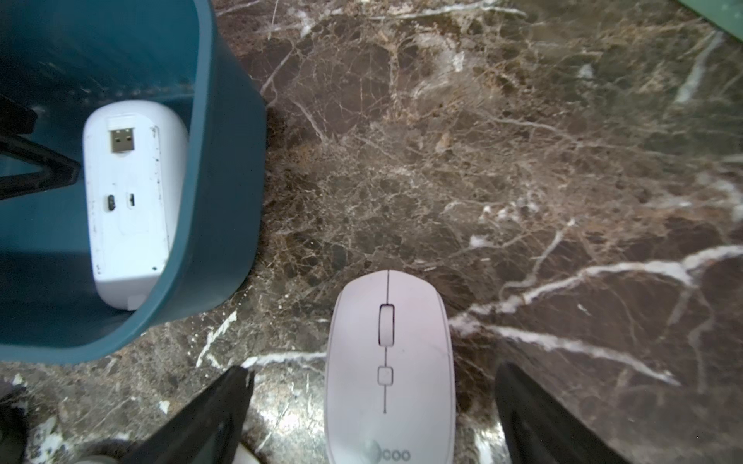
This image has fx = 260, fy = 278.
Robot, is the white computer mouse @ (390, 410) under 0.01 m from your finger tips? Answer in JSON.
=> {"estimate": false}
